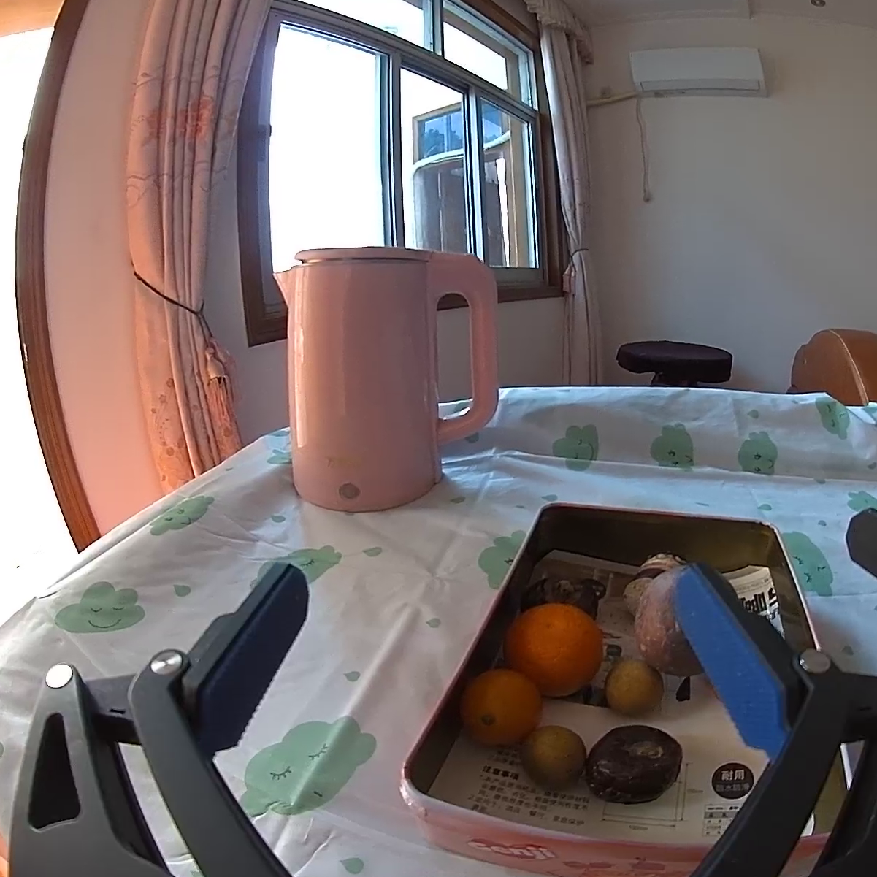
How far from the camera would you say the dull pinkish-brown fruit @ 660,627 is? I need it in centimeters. 15.9
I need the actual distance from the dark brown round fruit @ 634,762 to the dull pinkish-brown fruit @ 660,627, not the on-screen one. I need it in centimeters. 5.6
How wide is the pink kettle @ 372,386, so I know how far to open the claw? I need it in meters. 0.182
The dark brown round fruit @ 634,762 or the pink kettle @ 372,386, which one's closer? dark brown round fruit
